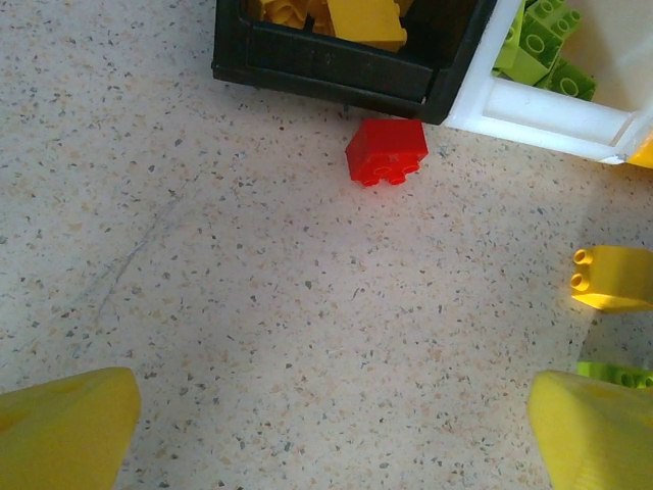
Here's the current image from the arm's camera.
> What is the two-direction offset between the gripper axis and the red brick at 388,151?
Right by 2.6 centimetres, then up by 2.5 centimetres.
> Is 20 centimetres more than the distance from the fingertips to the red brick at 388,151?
Yes.
